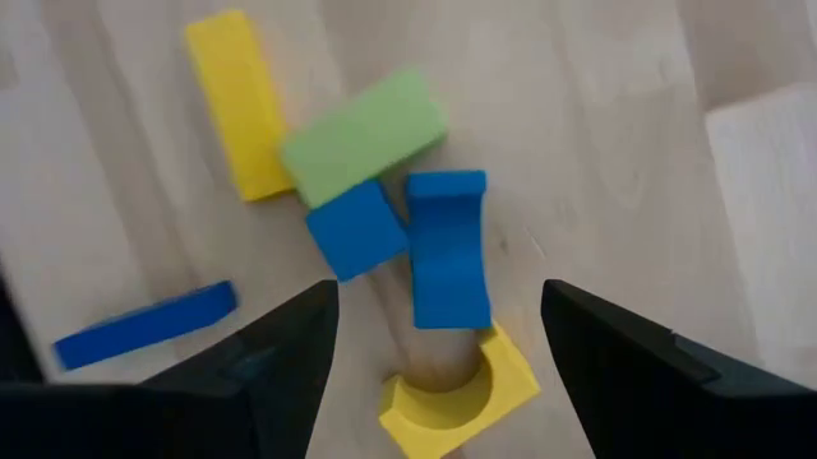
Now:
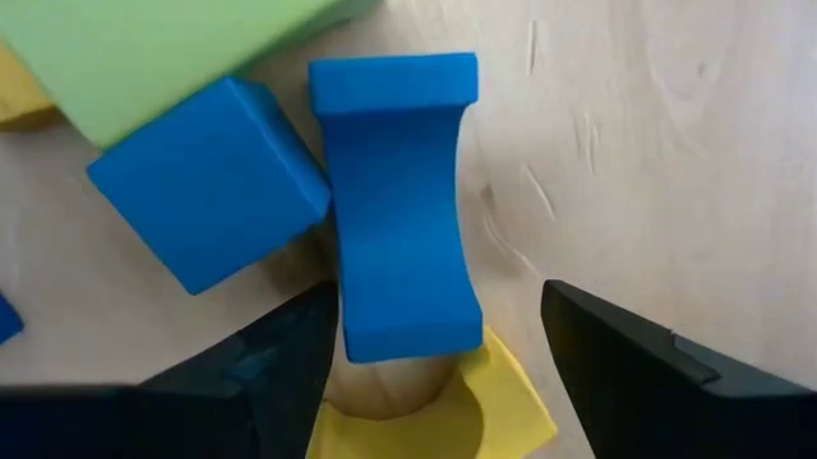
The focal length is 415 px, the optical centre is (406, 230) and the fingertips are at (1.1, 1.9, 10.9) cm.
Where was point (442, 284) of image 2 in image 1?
[469, 286]
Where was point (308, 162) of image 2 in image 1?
[399, 221]
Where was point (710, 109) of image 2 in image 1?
[641, 196]
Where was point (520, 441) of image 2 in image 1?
[515, 394]
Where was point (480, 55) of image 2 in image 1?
[489, 169]
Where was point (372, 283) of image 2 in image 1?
[431, 282]
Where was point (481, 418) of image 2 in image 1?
[491, 375]
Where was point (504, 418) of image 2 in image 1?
[505, 377]
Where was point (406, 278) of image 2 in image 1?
[450, 281]
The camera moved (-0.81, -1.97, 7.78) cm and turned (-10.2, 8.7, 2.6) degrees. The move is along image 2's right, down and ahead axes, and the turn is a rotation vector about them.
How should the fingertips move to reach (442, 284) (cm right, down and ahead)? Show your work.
In image 1: (469, 286)
Lens distortion: small
Corrected for the turn = (469, 286) rotated by (10.2, -8.7, -2.6) degrees = (406, 210)
Shift in y = 210 - 284 = -74 px
Pixels from centre = 210 - 230 = -20 px
Depth = (focal length * move down - pixels from centre * move ahead) / shift = (415 * (-1.97) - (-20) * 7.78) / (-74) = (-817.55 - (-155.6)) / (-74) = -661.95 / (-74) = 8.9 cm
Right of the camera = (x - centre x) * depth / focal length = (442 - 406) * 8.9 / 415 = 0.8 cm
Down from the camera = (y - centre y) * depth / focal length = (284 - 230) * 8.9 / 415 = 1.2 cm
Offset = (right, down, depth) - fingertips = (0.8, 1.2, 8.9) - (1.1, 1.9, 10.9) = (-0.3, -0.7, -2.0) cm
Between the fingers? maybe
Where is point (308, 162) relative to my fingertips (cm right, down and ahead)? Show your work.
In image 1: (399, 221)
Lens distortion: small
Corrected for the turn = (399, 221) rotated by (10.2, -8.7, -2.6) degrees = (332, 147)
Shift in x = 332 - 308 = 24 px
Pixels from centre = 332 - 406 = -74 px
Depth = (focal length * move right - pixels from centre * move ahead) / shift = (415 * (-0.81) - (-74) * 7.78) / 24 = (-336.15 - (-575.72)) / 24 = 239.57 / 24 = 10.0 cm
Right of the camera = (x - centre x) * depth / focal length = (308 - 406) * 10.0 / 415 = -2.4 cm
Down from the camera = (y - centre y) * depth / focal length = (162 - 230) * 10.0 / 415 = -1.6 cm
Offset = (right, down, depth) - fingertips = (-2.4, -1.6, 10.0) - (1.1, 1.9, 10.9) = (-3.5, -3.5, -0.9) cm
Between the fingers? no
